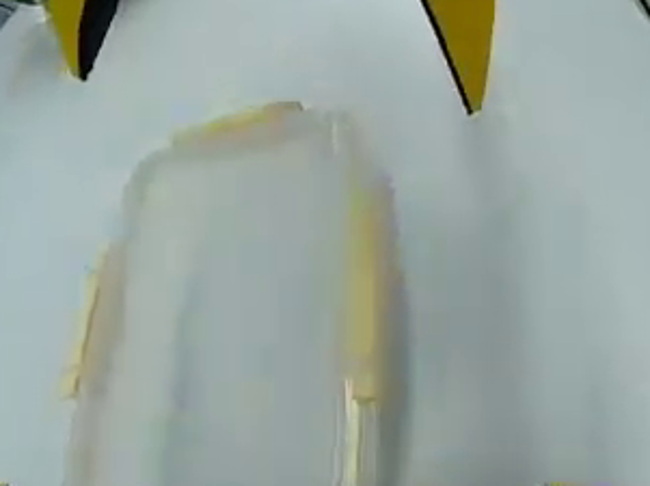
white worktop (x, y)	(590, 297)
camera-nearest of the spot at (26, 258) and the spot at (629, 234)	The spot at (629, 234).
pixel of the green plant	Not in the image.
